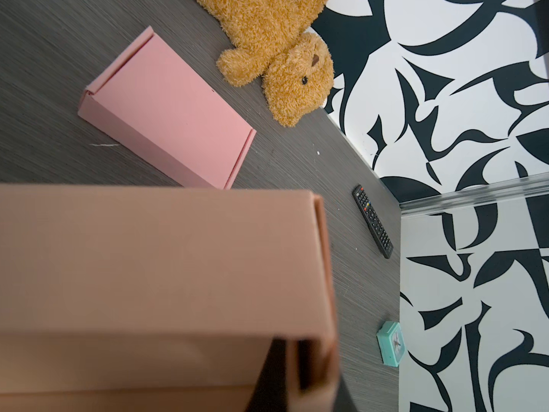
gripper close to the teddy bear: should it move right or left to back off? Return JSON. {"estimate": "right"}
Which horizontal direction in the frame leads the teddy bear to the pink box @ 151,102? Return JSON. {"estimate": "left"}
Toward the teddy bear, does the pink box @ 151,102 need to move up or down in the image? Return JSON. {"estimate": "up"}
If the gripper moves 8 cm forward, will its fingertips overshoot the pink box @ 151,102? Return JSON. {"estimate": false}
would the teddy bear travel farther from the camera or closer to it on its way to the pink box @ 151,102? Return JSON. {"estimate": "closer"}
